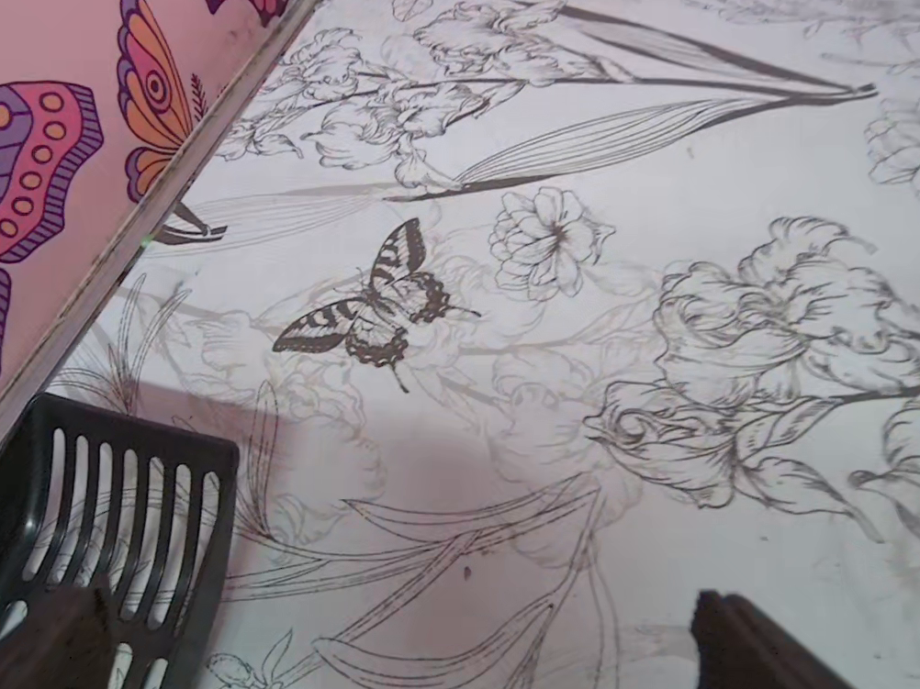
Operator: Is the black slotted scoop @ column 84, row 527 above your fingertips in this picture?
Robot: Yes
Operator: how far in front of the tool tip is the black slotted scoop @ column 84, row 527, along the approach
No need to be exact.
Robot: About 108 mm
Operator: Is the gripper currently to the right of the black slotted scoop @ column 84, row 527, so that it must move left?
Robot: Yes
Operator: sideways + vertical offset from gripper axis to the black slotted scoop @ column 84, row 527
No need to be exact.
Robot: 123 mm left and 100 mm down
